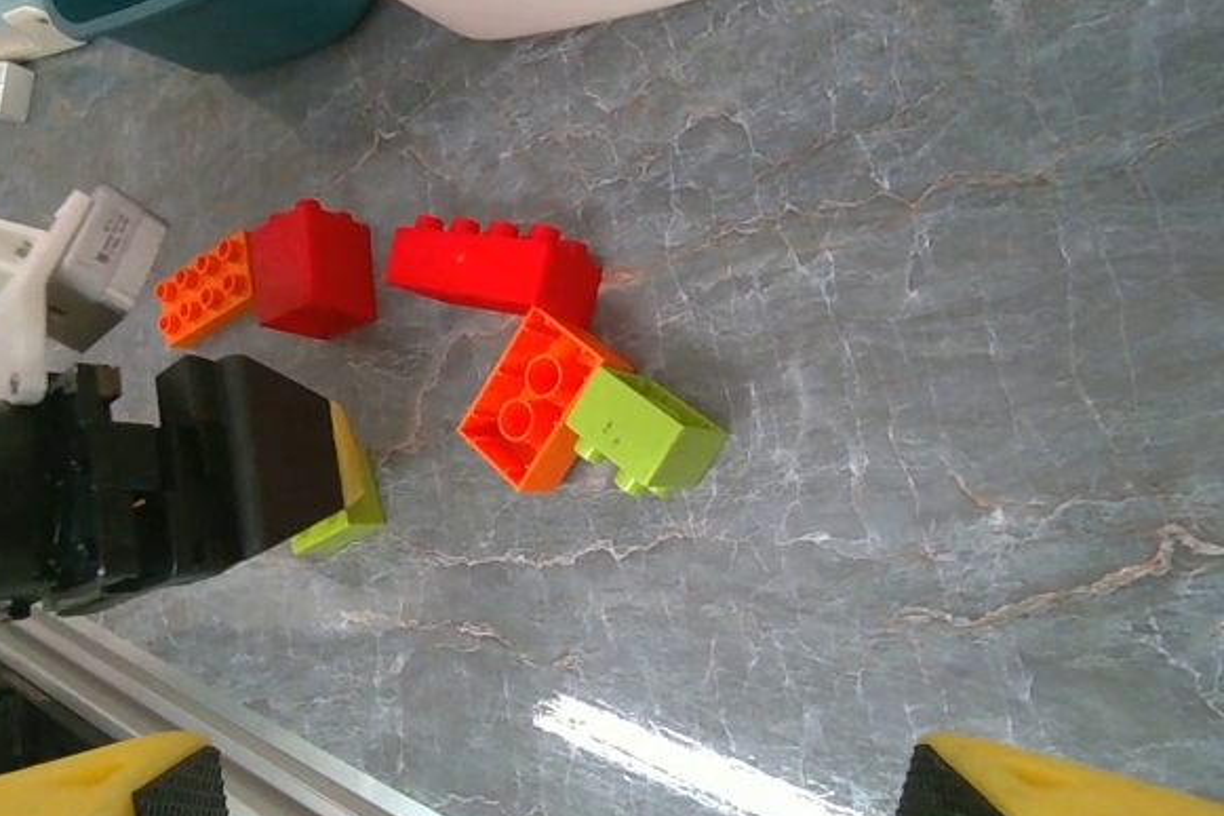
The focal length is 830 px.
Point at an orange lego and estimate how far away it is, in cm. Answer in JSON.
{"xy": [209, 289], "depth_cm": 35.5}
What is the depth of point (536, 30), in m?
0.268
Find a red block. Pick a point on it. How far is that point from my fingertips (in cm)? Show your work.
Where the fingertips would meet: pixel (561, 771), depth ≈ 9.3 cm
Red block: pixel (308, 256), depth ≈ 29.3 cm
Forward = object depth - fingertip depth = 29.3 - 9.3 = 20.0 cm
Right of the fingertips ≈ -9.0 cm
Down from the fingertips ≈ -10.8 cm
Distance = sqrt(forward^2 + right^2 + down^2) = sqrt(20.0^2 + (-9.0)^2 + (-10.8)^2) = 24.4 cm
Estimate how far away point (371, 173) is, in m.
0.323
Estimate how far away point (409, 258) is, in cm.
26.6
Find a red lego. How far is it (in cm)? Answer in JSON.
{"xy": [500, 268], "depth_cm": 24.5}
